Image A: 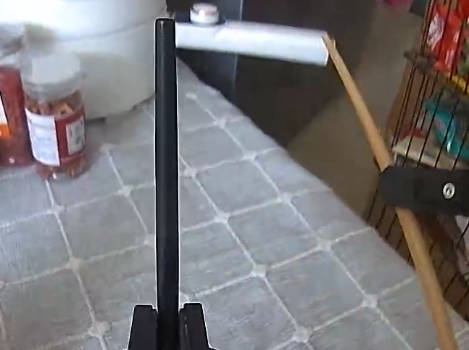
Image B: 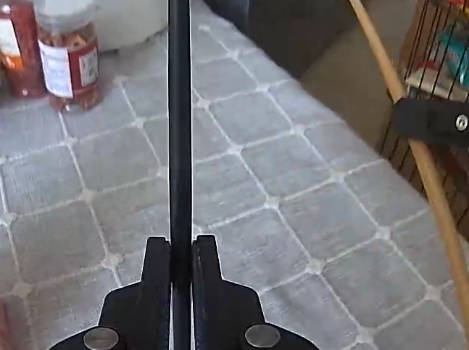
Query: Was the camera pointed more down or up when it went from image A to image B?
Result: down
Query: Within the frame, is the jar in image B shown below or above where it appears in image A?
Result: above
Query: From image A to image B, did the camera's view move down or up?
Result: down
